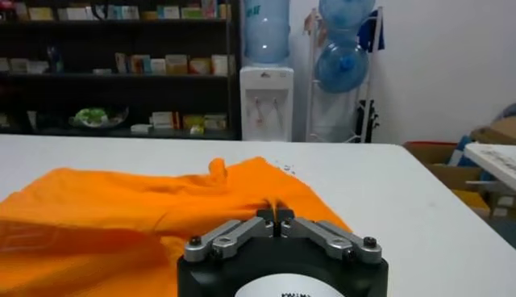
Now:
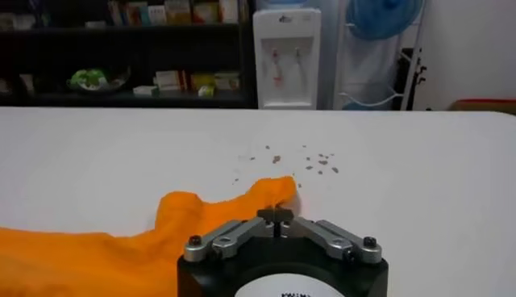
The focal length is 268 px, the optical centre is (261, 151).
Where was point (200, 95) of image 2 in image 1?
[191, 133]
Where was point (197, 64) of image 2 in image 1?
[189, 107]
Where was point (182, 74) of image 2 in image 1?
[176, 115]
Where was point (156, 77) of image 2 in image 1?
[152, 116]
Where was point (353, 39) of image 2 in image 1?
[321, 91]
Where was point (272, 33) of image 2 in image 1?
[254, 85]
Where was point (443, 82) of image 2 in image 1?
[394, 127]
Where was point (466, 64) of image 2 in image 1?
[410, 113]
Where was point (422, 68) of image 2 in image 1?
[375, 115]
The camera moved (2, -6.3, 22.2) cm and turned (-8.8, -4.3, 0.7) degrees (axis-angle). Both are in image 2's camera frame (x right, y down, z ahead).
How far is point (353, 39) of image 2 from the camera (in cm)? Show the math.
Match in image 1: (321, 91)
Lens distortion: small
With the camera's turn undone = (321, 91) rotated by (8.8, 4.3, -0.7) degrees = (345, 43)
Shift in x = 345 - 353 = -8 px, too small to triangulate
Estimated depth ≈ 148.6 cm
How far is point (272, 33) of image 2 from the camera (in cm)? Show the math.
Match in image 1: (254, 85)
Lens distortion: small
With the camera's turn undone = (254, 85) rotated by (8.8, 4.3, -0.7) degrees = (273, 39)
Shift in y = 39 - 33 = 6 px, too small to triangulate
Estimated depth ≈ 117.6 cm
